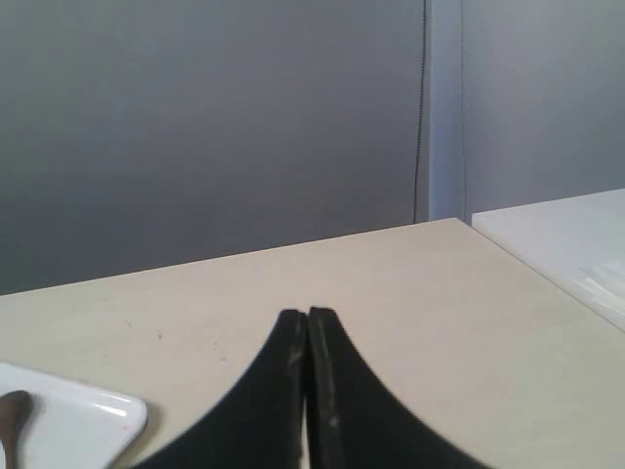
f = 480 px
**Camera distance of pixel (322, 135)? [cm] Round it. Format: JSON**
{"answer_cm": 93}

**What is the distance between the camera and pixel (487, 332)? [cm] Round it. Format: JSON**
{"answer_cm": 46}

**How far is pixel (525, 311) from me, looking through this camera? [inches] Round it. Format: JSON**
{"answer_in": 19}

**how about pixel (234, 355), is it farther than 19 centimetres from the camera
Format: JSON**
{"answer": true}

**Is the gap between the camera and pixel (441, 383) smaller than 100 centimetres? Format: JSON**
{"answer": true}

